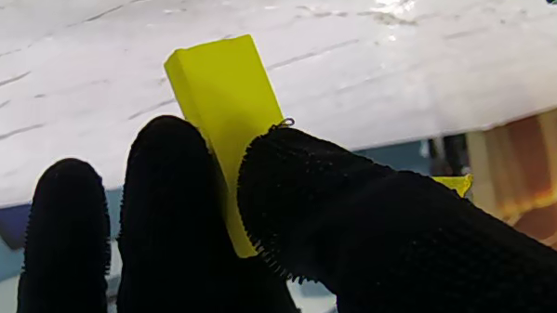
For point (x=535, y=168) and the yellow domino at (x=222, y=102), which is farther from the camera? Answer in a sentence.
Answer:
Point (x=535, y=168) is the farther one.
How far is point (x=367, y=293) from me, looking through this camera? [centimeters] Answer in a sentence.
Answer:
I'd estimate 6.7 centimetres.
Pick the farther one: point (x=81, y=4) or point (x=309, y=113). Tell me briefly.
Answer:
Point (x=309, y=113), by depth.
Say the depth of point (x=333, y=124). [centimeters] Tell me briefly.
Answer:
Looks like 37.5 centimetres.
